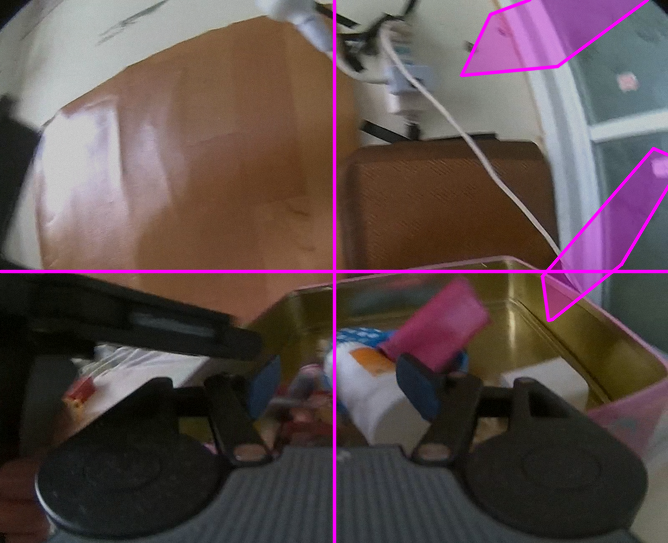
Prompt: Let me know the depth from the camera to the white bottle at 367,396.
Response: approx. 7.5 inches

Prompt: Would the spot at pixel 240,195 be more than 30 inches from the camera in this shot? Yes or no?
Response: no

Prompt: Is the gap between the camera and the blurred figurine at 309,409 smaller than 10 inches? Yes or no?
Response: yes

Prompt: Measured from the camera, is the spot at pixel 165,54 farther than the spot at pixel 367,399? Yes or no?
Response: yes

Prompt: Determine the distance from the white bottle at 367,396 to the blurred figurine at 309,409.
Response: approx. 1.9 inches

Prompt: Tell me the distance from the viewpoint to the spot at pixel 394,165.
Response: approx. 16.3 inches

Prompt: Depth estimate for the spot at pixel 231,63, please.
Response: approx. 15.2 inches

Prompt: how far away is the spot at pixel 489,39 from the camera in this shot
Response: approx. 14.9 inches

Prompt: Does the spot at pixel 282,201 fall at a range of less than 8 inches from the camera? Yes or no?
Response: no

